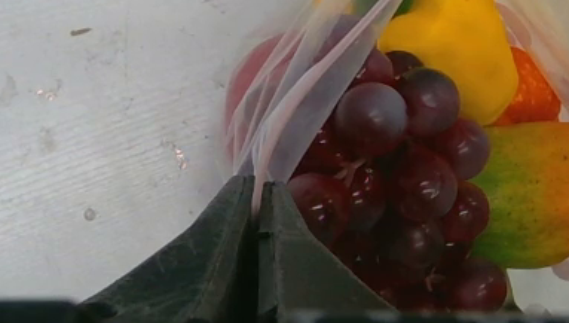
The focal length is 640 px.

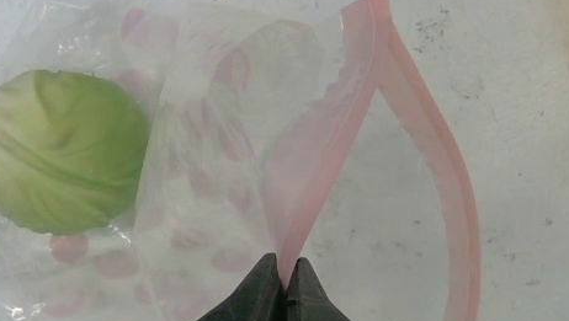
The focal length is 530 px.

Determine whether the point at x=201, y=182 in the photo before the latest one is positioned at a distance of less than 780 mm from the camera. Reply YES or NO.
YES.
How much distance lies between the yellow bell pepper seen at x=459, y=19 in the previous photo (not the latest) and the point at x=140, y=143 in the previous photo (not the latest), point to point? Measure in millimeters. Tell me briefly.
Roughly 224 mm.
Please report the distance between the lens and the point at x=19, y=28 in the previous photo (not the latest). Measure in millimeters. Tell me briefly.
The camera is 378 mm from the point at x=19, y=28 in the previous photo (not the latest).
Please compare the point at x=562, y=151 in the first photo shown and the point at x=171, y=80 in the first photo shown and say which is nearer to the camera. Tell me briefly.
It looks like the point at x=562, y=151 in the first photo shown is nearer.
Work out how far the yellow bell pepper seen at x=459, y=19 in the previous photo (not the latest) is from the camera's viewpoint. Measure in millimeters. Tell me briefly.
221 mm.
